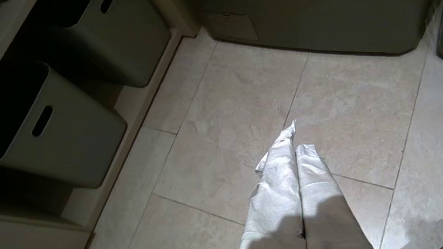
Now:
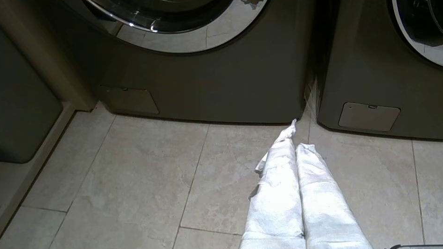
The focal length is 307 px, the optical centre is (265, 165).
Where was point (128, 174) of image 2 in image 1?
[228, 102]
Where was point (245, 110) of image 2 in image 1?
[351, 38]
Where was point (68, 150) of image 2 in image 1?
[177, 76]
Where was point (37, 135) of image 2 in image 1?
[151, 61]
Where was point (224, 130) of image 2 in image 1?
[325, 60]
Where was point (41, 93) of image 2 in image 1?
[153, 20]
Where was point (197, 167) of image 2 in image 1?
[294, 99]
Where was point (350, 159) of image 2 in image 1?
out of view
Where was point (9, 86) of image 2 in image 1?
[127, 14]
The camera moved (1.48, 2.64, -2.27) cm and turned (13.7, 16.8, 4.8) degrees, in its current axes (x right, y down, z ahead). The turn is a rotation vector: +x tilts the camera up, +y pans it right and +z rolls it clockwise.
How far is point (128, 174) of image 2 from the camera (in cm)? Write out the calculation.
In image 1: (228, 102)
Lens distortion: small
Without the rotation = (228, 102) rotated by (-13.7, -16.8, -4.8) degrees = (129, 182)
Shift in y = 182 - 174 = 8 px, too small to triangulate
Estimated depth ~ 97.5 cm
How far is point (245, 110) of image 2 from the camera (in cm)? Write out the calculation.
In image 1: (351, 38)
Lens distortion: small
Without the rotation = (351, 38) rotated by (-13.7, -16.8, -4.8) degrees = (249, 118)
Shift in y = 118 - 110 = 8 px, too small to triangulate
Estimated depth ~ 99.2 cm
